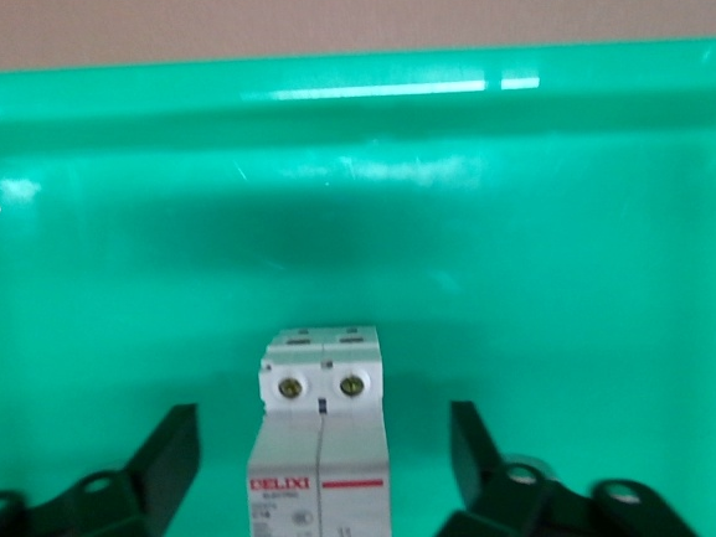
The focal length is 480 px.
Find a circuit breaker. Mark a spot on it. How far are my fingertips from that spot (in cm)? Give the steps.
Where the fingertips would meet: at (323, 416), depth ≈ 16.4 cm
Circuit breaker: at (319, 430), depth ≈ 13.3 cm
Ahead = object depth − fingertip depth = 13.3 − 16.4 = -3.1 cm
Right of the fingertips ≈ 0.1 cm
Down from the fingertips ≈ -0.7 cm
Total distance = √(ahead² + right² + down²) = √((-3.1)² + 0.1² + (-0.7)²) = 3.2 cm
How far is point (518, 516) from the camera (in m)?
0.092
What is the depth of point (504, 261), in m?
0.178
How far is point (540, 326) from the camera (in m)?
0.181
